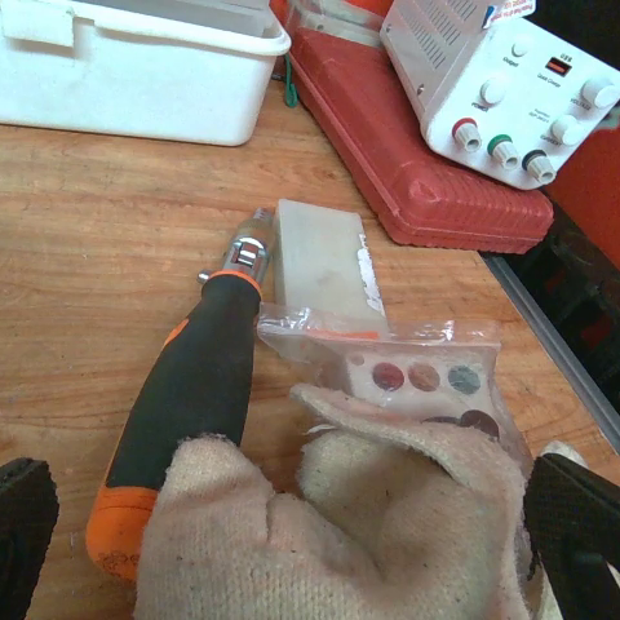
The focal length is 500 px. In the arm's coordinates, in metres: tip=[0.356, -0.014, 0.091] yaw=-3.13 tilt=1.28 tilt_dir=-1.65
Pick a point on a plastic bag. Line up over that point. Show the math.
Plastic bag: pixel (419, 370)
Where the gripper would land: (270, 512)
Error right in the picture ≈ 0.060 m
Error up in the picture ≈ 0.071 m
Picture right, in the arm's axes = (cos(yaw), sin(yaw)) = (cos(-3.13), sin(-3.13)) = (-1.000, -0.012)
Picture up, in the arm's axes = (-sin(yaw), cos(yaw)) = (0.012, -1.000)
Move = error right · picture right + error up · picture up = 0.060 · (-1.000, -0.012) + 0.071 · (0.012, -1.000) = (-0.059, -0.072) m
Target = tip + move = (0.356, -0.014) + (-0.059, -0.072) = (0.297, -0.086) m
Distance to move = √((-0.059)² + (-0.072)²) = 0.093 m
Lined up before the move (within 0.02 m)? 0.093 ≥ 0.02, so no
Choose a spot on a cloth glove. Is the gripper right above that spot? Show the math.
Cloth glove: pixel (328, 530)
Where the gripper would land: (270, 512)
Error right in the picture ≈ 0.014 m
Error up in the picture ≈ -0.001 m
Picture right, in the arm's axes = (cos(yaw), sin(yaw)) = (cos(-3.13), sin(-3.13)) = (-1.000, -0.012)
Picture up, in the arm's axes = (-sin(yaw), cos(yaw)) = (0.012, -1.000)
Move = error right · picture right + error up · picture up = 0.014 · (-1.000, -0.012) + (-0.001) · (0.012, -1.000) = (-0.014, 0.001) m
Target = tip + move = (0.356, -0.014) + (-0.014, 0.001) = (0.342, -0.013) m
Distance to move = √((-0.014)² + 0.001²) = 0.014 m
Lined up (within 0.02 m)? 0.014 < 0.02, so yes
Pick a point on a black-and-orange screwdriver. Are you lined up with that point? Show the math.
Black-and-orange screwdriver: pixel (193, 389)
Where the gripper would land: (270, 512)
Error right in the picture ≈ -0.019 m
Error up in the picture ≈ 0.049 m
Picture right, in the arm's axes = (cos(yaw), sin(yaw)) = (cos(-3.13), sin(-3.13)) = (-1.000, -0.012)
Picture up, in the arm's axes = (-sin(yaw), cos(yaw)) = (0.012, -1.000)
Move = error right · picture right + error up · picture up = -0.019 · (-1.000, -0.012) + 0.049 · (0.012, -1.000) = (0.020, -0.049) m
Target = tip + move = (0.356, -0.014) + (0.020, -0.049) = (0.376, -0.063) m
Distance to move = √(0.020² + (-0.049)²) = 0.053 m
Lined up (within 0.02 m)? 0.053 ≥ 0.02, so no
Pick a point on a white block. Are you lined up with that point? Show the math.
White block: pixel (322, 258)
Where the gripper would land: (270, 512)
Error right in the picture ≈ 0.033 m
Error up in the picture ≈ 0.149 m
Picture right, in the arm's axes = (cos(yaw), sin(yaw)) = (cos(-3.13), sin(-3.13)) = (-1.000, -0.012)
Picture up, in the arm's axes = (-sin(yaw), cos(yaw)) = (0.012, -1.000)
Move = error right · picture right + error up · picture up = 0.033 · (-1.000, -0.012) + 0.149 · (0.012, -1.000) = (-0.031, -0.149) m
Target = tip + move = (0.356, -0.014) + (-0.031, -0.149) = (0.325, -0.163) m
Distance to move = √((-0.031)² + (-0.149)²) = 0.152 m
Lined up (within 0.02 m)? 0.152 ≥ 0.02, so no
